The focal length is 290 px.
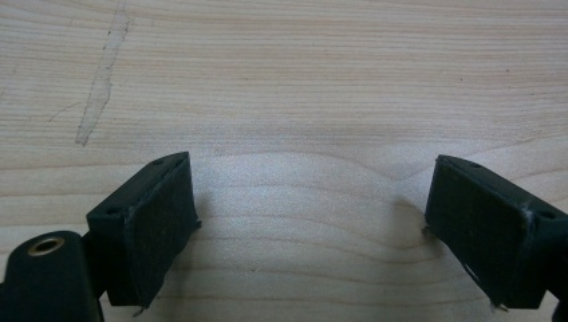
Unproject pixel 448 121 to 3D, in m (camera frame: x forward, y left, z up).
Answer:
(0.121, -0.068, 0.017)

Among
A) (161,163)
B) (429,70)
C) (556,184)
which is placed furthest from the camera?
(429,70)

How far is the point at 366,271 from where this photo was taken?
0.321 ft

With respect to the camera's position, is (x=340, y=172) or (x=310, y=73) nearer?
(x=340, y=172)

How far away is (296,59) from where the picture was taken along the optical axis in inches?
5.46

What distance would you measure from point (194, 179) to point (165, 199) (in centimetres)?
3.9

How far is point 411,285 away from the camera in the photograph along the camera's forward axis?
0.314 feet

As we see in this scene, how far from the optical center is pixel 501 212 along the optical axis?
0.065 m

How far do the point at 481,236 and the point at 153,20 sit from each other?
0.169 m

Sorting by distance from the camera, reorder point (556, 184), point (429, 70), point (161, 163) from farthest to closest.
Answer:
point (429, 70) → point (556, 184) → point (161, 163)

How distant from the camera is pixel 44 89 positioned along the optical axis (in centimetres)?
13.2

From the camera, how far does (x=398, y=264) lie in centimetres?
9.9

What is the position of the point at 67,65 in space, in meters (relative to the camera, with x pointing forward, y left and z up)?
(0.138, 0.104, 0.046)

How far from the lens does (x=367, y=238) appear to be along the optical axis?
10.2 centimetres

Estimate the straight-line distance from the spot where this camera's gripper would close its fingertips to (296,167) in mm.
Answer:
7

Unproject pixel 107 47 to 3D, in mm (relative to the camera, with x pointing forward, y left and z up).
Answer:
(143, 87, 56)

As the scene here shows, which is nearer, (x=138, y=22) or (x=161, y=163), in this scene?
(x=161, y=163)

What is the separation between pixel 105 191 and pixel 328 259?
0.287 ft

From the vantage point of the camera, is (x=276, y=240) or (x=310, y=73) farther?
(x=310, y=73)

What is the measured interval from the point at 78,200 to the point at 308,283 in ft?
0.298

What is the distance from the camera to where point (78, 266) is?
53 millimetres

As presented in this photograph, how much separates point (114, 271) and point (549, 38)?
0.663 feet

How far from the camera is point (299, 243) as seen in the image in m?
0.102

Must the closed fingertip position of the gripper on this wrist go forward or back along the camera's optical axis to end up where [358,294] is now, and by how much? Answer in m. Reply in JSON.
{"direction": "back", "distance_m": 0.019}

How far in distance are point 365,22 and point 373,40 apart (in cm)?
1.4

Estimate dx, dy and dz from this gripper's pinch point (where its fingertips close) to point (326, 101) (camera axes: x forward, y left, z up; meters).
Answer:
(0.015, -0.009, 0.034)

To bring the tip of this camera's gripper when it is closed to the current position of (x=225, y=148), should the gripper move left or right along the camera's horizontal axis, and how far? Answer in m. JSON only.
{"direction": "left", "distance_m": 0.033}
